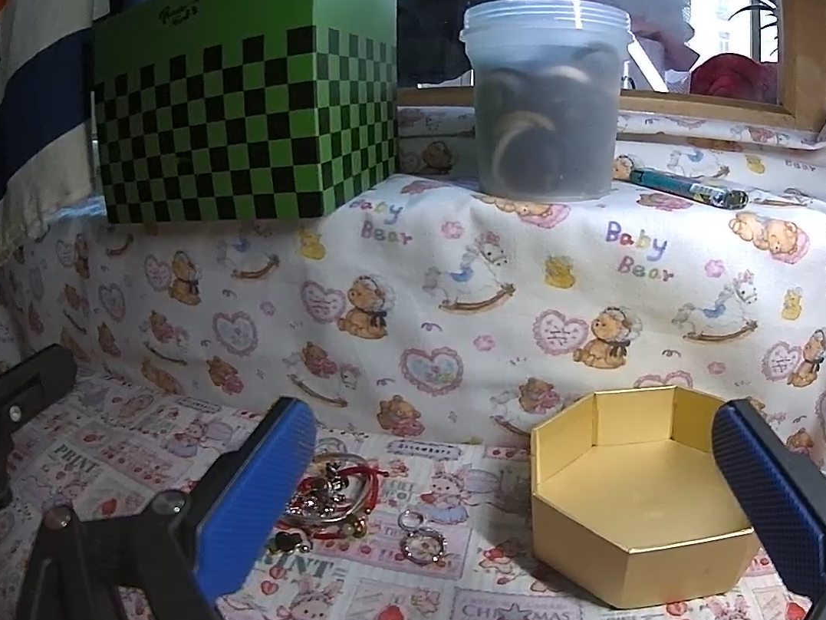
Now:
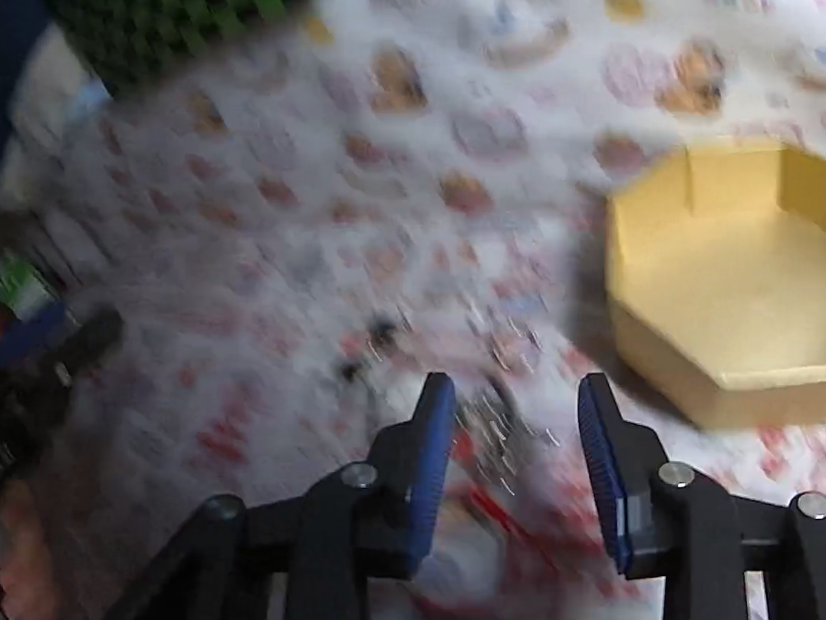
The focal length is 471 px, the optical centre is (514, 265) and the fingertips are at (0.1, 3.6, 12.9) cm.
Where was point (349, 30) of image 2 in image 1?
[339, 255]
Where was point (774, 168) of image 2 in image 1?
[668, 404]
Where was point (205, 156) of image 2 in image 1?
[168, 318]
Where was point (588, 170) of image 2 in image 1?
[512, 410]
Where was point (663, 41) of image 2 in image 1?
[586, 307]
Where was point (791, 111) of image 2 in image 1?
[682, 362]
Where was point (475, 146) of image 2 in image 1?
[419, 377]
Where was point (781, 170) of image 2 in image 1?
[673, 407]
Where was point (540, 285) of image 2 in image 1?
[463, 497]
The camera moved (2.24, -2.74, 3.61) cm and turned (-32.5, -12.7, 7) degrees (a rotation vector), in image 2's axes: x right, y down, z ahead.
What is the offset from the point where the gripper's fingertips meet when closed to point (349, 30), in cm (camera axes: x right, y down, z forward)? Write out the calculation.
Same point in image 1: (339, 255)
Lens distortion: too large to triangulate
Depth by eye: about 17.8 cm
Right of the camera: about -7.2 cm
Down from the camera: about -10.3 cm
Offset = (right, down, depth) - fingertips = (-7.2, -10.3, 17.8) - (0.1, 3.6, 12.9) = (-7.3, -13.9, 4.9) cm
Between the fingers? no
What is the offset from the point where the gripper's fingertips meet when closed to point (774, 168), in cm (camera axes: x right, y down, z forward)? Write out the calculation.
Same point in image 1: (668, 404)
Lens distortion: too large to triangulate
Depth by eye: about 19.6 cm
Right of the camera: about 12.3 cm
Down from the camera: about -4.6 cm
Offset = (right, down, depth) - fingertips = (12.3, -4.6, 19.6) - (0.1, 3.6, 12.9) = (12.2, -8.2, 6.7) cm
Between the fingers? no
